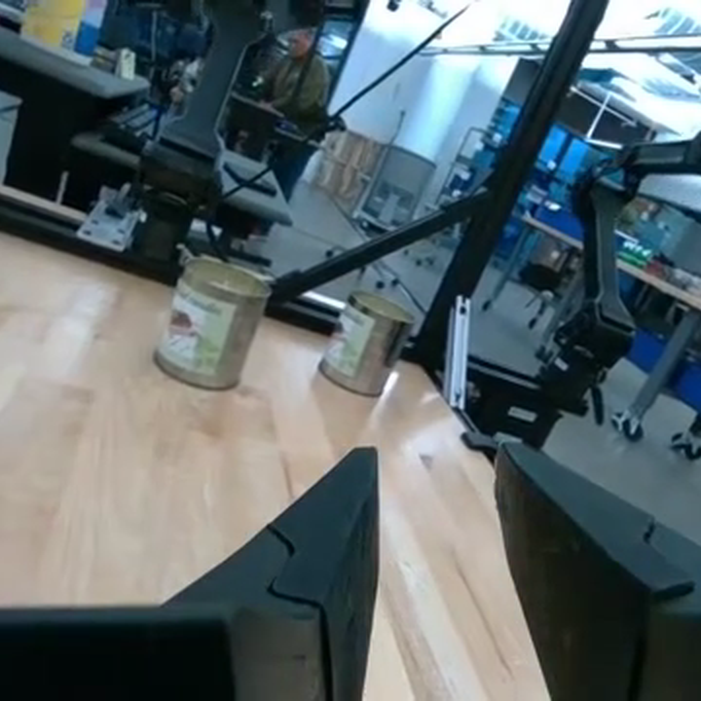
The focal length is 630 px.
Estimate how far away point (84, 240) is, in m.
0.683
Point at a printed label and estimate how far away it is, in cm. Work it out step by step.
Pixel: (199, 330)
Endpoints: (183, 368), (207, 296)
Apparent size = √((207 − 183)² + (368 − 296)²) = 76 px
Real size ≈ 6.4 cm
Distance from the camera = focal length × real size ÷ apparent size = 630 × 6.4 ÷ 76 = 53.1 cm
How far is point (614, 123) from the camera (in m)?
4.868
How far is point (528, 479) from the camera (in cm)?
8.9
